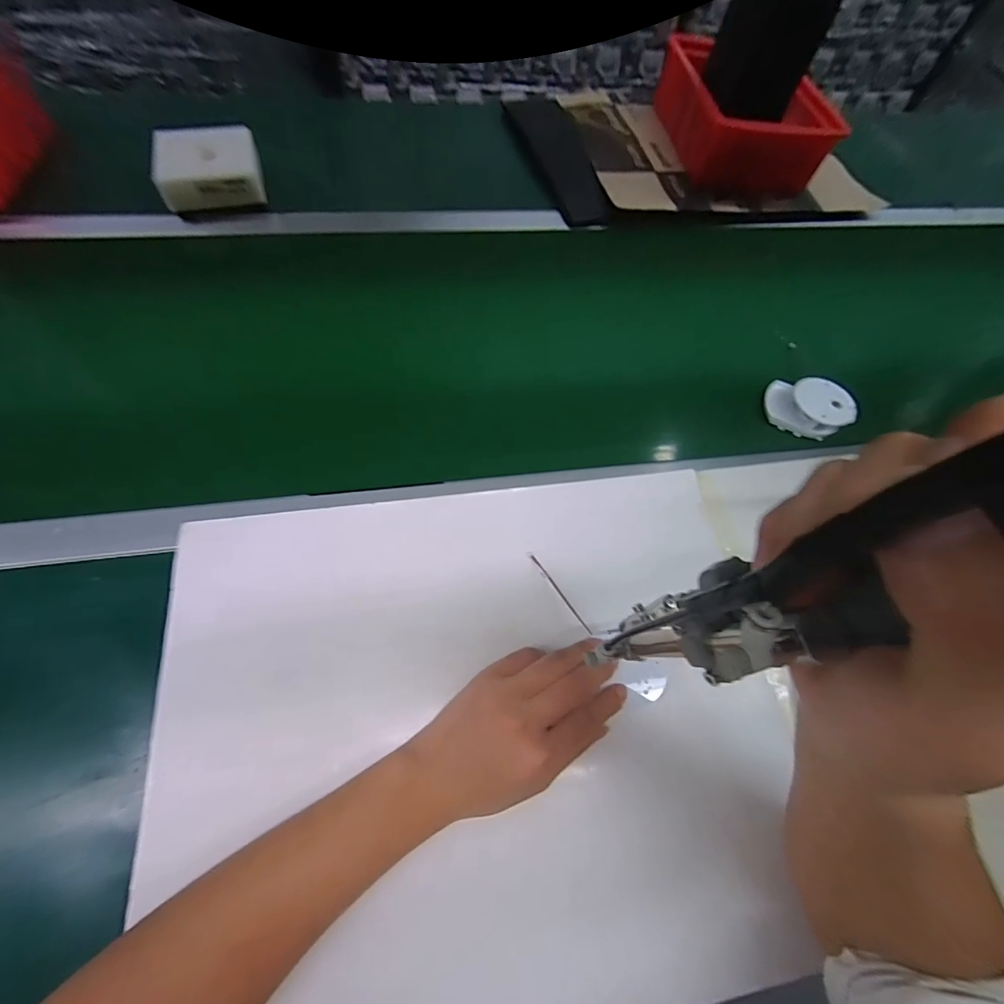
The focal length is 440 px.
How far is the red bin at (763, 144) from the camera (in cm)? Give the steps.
Edges: (663, 63), (848, 136)
Actual size ≈ 31.6 cm
Size in the image = √((848 - 663)² + (136 - 63)²) = 199 px
Distance from the camera = focal length × actual size / size in the image = 440 × 31.6 / 199 = 69.9 cm
